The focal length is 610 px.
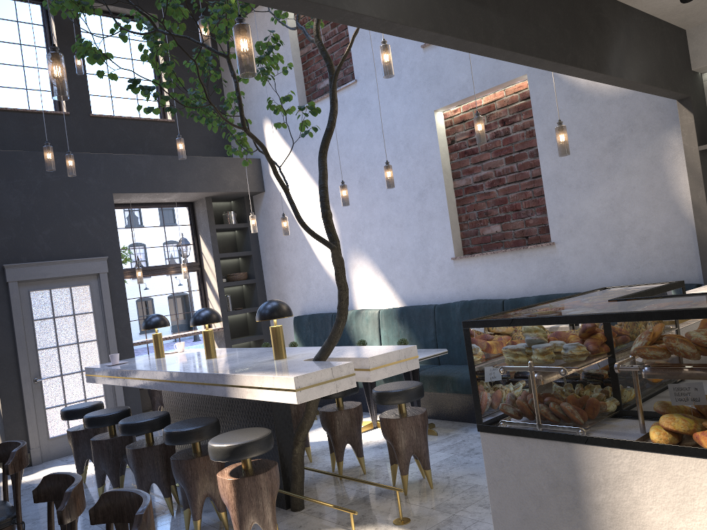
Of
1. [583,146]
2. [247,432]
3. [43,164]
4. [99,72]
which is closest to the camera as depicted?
[99,72]

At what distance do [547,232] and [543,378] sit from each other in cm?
389

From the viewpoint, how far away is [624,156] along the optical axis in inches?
201

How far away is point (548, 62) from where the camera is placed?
317cm

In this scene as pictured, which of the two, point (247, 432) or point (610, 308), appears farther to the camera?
point (247, 432)

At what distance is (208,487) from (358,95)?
5.03 meters

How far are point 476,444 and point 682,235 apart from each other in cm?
236

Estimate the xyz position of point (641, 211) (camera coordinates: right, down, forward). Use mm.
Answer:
(2374, -488, 5042)

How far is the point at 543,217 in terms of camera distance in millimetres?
5882

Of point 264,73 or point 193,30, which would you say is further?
point 193,30

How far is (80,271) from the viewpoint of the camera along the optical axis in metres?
7.19

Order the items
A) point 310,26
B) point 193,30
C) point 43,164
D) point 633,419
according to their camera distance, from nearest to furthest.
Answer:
1. point 633,419
2. point 310,26
3. point 43,164
4. point 193,30

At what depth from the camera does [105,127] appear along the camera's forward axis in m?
8.37

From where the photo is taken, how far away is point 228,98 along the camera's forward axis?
439 cm

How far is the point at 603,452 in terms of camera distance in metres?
2.08

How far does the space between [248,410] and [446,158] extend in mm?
3552

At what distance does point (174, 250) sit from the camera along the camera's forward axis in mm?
8858

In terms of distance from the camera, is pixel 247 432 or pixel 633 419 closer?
pixel 633 419

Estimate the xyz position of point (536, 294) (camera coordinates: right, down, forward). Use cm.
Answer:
(174, 22, 585)

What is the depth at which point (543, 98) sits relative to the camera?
18.4 ft

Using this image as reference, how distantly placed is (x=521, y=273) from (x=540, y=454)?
12.6 feet

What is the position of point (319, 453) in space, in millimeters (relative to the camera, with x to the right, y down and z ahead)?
(-311, 1667, 5576)

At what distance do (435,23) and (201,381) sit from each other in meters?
2.73
